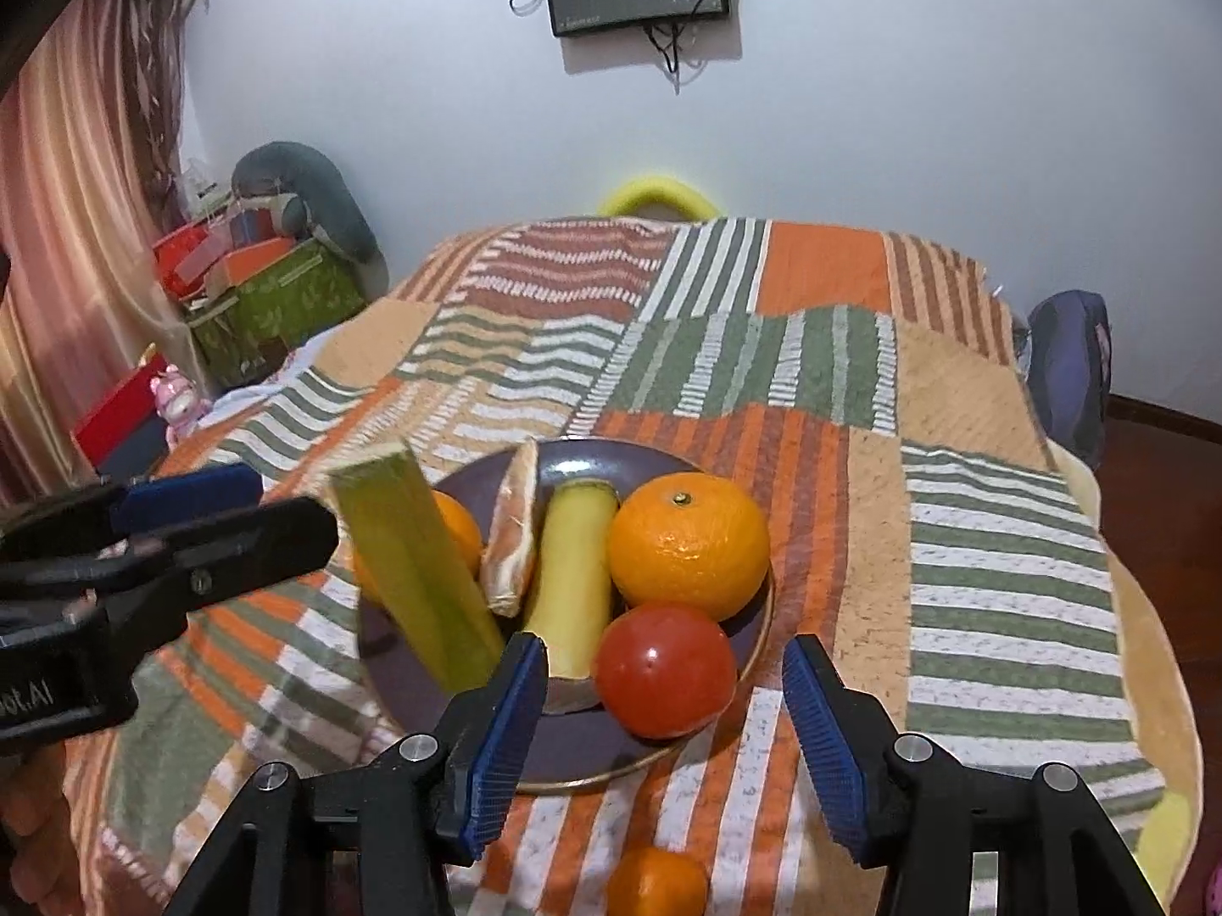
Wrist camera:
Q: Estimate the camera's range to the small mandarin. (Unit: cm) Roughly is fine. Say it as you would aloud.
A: Fourteen centimetres.
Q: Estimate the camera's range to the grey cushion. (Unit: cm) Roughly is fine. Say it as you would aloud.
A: One hundred centimetres.
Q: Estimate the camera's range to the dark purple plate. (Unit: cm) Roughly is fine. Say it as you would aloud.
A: Twenty-nine centimetres.
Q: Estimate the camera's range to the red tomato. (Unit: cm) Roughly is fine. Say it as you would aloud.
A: Sixteen centimetres.
